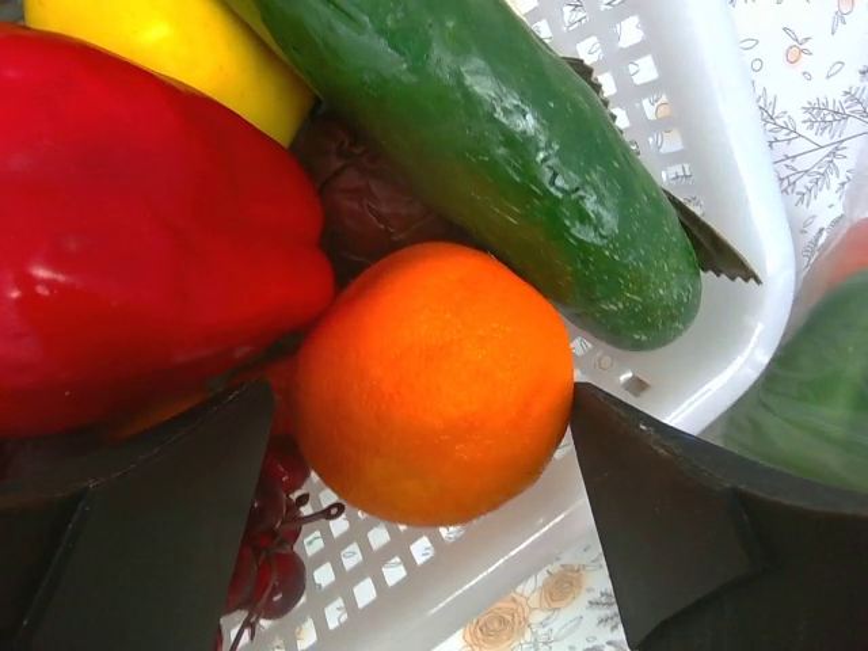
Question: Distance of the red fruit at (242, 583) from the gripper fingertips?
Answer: around 6.8 cm

